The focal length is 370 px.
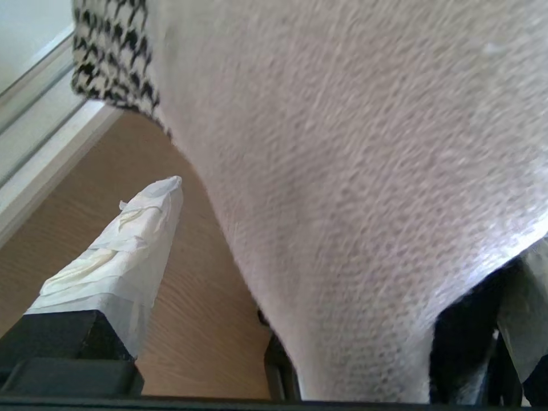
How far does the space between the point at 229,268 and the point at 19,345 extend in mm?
558

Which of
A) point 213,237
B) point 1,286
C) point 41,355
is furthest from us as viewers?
point 213,237

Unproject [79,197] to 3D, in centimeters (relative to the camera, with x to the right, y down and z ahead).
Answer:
(-28.3, -1.1, 55.0)

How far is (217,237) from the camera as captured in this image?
0.624m

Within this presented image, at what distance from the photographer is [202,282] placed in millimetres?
598

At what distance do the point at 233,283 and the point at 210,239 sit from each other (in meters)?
0.083

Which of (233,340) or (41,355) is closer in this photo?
(41,355)

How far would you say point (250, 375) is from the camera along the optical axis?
59.2 centimetres

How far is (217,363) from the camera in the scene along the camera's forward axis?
0.575 m

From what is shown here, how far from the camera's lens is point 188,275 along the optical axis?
591 millimetres

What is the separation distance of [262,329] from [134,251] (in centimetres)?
56.4

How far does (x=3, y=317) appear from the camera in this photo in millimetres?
475

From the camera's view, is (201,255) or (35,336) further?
(201,255)

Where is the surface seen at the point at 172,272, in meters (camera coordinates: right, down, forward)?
(-0.156, 0.104, 0.581)

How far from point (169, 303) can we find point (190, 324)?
0.046 meters

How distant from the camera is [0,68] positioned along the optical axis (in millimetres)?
379

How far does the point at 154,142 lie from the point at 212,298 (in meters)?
0.273

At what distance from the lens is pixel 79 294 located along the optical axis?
82 millimetres

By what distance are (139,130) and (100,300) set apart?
0.582 meters

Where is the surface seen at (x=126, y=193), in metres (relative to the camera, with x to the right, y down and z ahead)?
(-0.226, -0.018, 0.579)

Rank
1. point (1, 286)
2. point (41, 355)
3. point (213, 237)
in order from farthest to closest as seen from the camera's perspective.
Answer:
point (213, 237)
point (1, 286)
point (41, 355)

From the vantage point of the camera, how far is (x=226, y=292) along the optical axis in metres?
0.611
